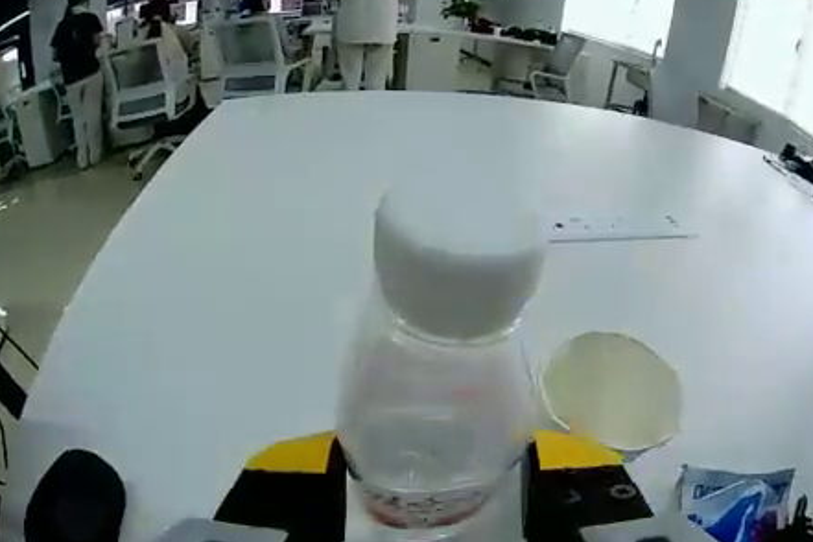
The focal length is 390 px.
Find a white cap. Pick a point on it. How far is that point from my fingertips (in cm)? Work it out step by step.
Where the fingertips would meet: at (427, 414), depth ~ 12.4 cm
White cap: at (456, 247), depth ~ 5.8 cm
Ahead = object depth - fingertip depth = 5.8 - 12.4 = -6.6 cm
Right of the fingertips ~ 0.6 cm
Down from the fingertips ~ -5.3 cm
Total distance = sqrt(ahead**2 + right**2 + down**2) = sqrt((-6.6)**2 + 0.6**2 + (-5.3)**2) = 8.5 cm
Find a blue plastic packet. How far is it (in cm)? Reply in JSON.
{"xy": [706, 498], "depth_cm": 14.2}
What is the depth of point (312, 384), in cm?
23.2
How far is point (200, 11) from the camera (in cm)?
220.4
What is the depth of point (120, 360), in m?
0.214
